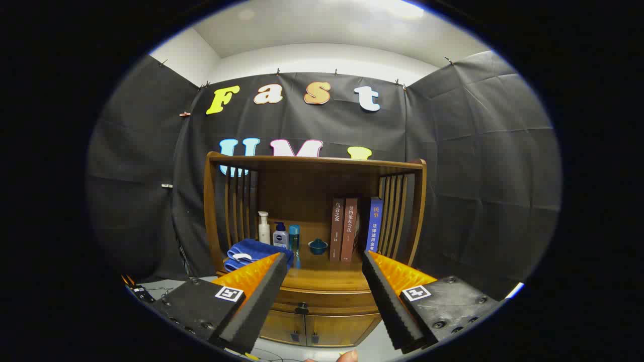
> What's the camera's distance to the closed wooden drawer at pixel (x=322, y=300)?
14.0 inches
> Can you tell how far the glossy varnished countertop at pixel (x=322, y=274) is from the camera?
18.3 inches
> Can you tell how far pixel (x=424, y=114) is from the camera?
40.8 inches
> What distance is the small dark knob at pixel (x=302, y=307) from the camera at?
13.7 inches
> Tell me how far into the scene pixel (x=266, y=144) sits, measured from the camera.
46.2 inches
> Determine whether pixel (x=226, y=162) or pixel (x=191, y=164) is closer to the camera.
pixel (x=226, y=162)
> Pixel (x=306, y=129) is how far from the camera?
46.8 inches
